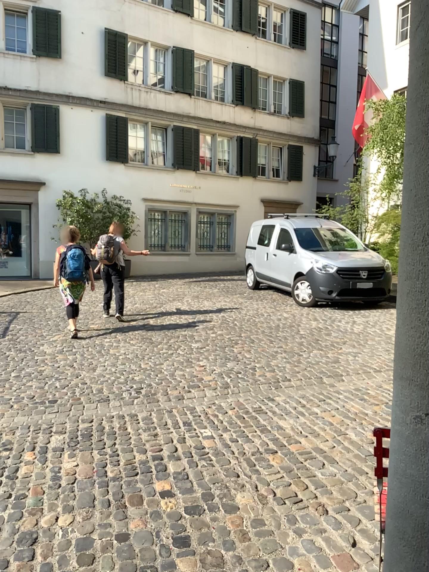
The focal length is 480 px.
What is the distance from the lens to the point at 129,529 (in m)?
2.37

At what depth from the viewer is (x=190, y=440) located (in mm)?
3420

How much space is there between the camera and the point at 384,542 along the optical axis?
1.22 metres

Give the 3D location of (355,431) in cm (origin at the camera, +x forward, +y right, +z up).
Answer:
(349, 102, -107)

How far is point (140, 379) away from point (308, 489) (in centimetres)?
241

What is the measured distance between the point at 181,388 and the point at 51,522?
7.05 ft

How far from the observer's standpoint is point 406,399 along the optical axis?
1141 millimetres

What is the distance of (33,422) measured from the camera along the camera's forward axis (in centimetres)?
372

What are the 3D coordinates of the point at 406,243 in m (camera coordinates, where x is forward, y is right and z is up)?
(1.13, 0.45, 0.10)

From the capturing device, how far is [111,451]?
3.24 m

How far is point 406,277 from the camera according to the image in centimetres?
113

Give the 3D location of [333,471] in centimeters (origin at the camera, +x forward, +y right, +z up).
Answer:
(289, 71, -113)

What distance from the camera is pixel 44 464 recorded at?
3062 mm

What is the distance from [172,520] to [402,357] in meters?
1.77

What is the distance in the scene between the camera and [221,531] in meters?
2.34

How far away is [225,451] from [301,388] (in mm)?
1444
